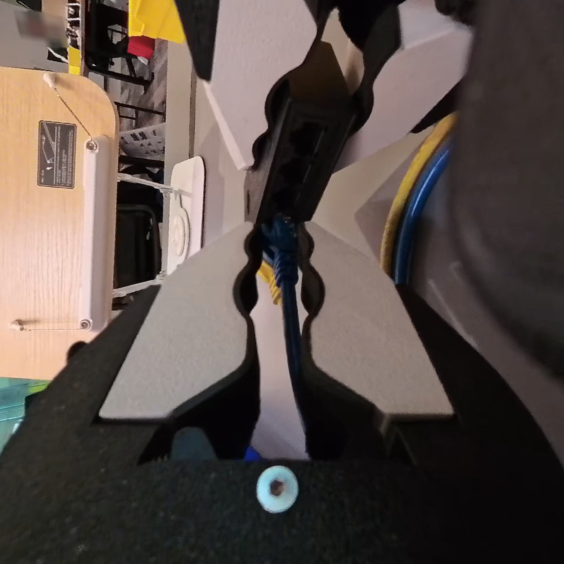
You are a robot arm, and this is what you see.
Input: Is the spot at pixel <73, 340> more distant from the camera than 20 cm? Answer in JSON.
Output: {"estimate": true}
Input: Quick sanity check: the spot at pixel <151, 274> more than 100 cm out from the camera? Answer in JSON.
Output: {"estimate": true}
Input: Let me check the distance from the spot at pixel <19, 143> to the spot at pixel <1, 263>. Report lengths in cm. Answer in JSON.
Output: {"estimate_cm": 13.3}
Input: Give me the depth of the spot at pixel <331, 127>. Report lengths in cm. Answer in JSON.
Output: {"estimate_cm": 11.0}
